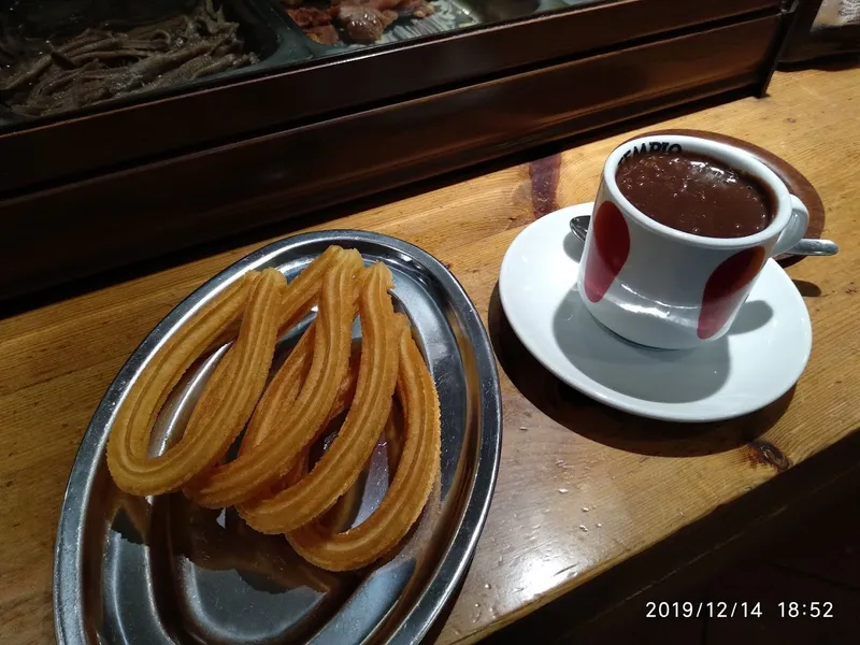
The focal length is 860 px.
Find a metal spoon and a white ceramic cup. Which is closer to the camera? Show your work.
Metal spoon: at (797, 249), depth ≈ 42.1 cm
White ceramic cup: at (677, 261), depth ≈ 34.5 cm
Depths: 34.5 < 42.1
Closer: white ceramic cup
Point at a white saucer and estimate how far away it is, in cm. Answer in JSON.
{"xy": [639, 367], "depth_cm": 38.5}
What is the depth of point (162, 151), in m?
0.424
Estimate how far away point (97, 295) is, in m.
0.454
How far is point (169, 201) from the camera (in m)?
0.443
